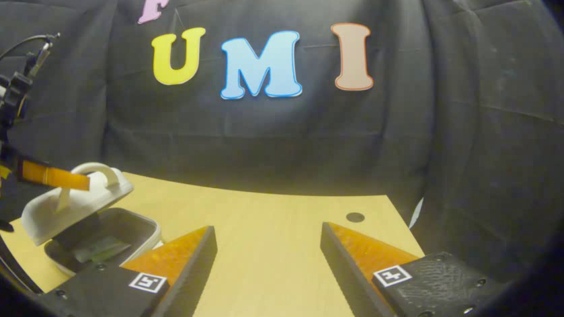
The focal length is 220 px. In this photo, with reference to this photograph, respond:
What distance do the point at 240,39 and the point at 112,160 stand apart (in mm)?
1066

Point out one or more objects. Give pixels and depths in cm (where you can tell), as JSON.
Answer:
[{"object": "tabletop", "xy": [355, 217], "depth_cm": 58.0}, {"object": "lid", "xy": [60, 207]}, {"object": "handle", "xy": [107, 174]}]

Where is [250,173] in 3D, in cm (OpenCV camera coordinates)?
(-12.7, 7.1, 86.2)

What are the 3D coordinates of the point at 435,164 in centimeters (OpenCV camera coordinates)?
(59.4, 4.6, 67.4)

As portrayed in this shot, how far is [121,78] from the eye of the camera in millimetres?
883

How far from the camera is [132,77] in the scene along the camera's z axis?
0.872m

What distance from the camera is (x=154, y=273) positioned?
0.252 feet

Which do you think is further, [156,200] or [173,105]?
[173,105]

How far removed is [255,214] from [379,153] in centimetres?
50.4

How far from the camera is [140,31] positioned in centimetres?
81.4

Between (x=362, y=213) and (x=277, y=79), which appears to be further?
(x=277, y=79)

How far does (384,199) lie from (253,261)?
1.563 ft

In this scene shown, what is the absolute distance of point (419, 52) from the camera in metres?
0.614

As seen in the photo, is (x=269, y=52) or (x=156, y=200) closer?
(x=156, y=200)

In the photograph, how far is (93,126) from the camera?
2.814 feet

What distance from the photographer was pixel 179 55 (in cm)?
81.2

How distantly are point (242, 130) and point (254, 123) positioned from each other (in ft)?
0.194

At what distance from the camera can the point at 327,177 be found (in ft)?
2.651
